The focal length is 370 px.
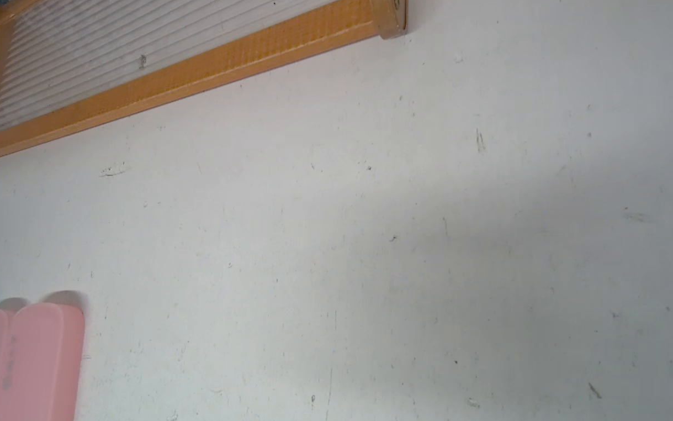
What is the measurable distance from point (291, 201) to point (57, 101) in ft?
0.939

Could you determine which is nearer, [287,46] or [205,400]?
[205,400]

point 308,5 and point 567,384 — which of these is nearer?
point 567,384

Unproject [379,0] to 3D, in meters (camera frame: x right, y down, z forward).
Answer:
(0.020, -0.096, 0.198)

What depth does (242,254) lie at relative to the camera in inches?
8.48

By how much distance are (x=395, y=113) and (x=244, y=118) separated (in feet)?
0.324

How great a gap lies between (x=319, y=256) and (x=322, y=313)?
28 mm

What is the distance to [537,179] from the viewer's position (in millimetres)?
174

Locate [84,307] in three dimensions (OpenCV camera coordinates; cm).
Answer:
(-19.1, 6.9, 25.3)

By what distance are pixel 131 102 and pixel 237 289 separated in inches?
6.45

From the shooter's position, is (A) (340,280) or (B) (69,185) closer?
(A) (340,280)

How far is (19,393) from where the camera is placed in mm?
242

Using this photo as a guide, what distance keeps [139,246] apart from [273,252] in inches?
4.41

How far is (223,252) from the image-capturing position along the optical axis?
0.725ft

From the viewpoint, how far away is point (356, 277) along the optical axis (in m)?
0.188

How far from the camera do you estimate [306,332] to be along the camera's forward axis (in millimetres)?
188

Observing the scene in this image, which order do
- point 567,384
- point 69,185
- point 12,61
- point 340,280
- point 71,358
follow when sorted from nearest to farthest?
point 567,384
point 340,280
point 71,358
point 69,185
point 12,61

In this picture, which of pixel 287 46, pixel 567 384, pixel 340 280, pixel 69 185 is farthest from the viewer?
pixel 69 185

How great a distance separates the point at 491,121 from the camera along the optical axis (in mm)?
188

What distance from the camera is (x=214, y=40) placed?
27.4 centimetres

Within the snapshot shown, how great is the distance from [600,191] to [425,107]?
0.081 metres

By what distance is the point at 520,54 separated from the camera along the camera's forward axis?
0.633ft

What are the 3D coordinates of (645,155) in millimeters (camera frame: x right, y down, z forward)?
(118, -19, 164)
